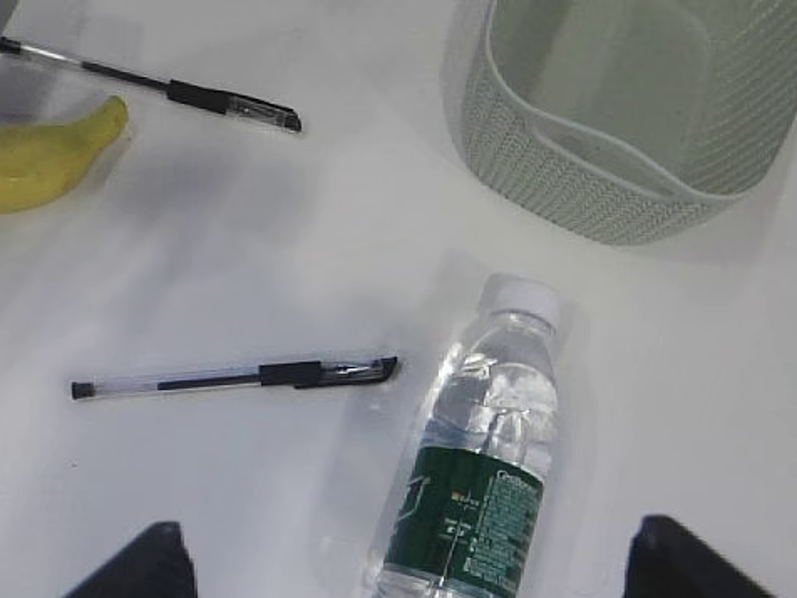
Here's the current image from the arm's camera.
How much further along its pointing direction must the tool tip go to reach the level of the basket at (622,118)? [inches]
About 15.7 inches.
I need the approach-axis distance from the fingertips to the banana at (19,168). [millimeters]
The banana at (19,168) is 278 millimeters ahead.
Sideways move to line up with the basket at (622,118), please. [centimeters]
13.4 centimeters to the right.
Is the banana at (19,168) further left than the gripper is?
yes
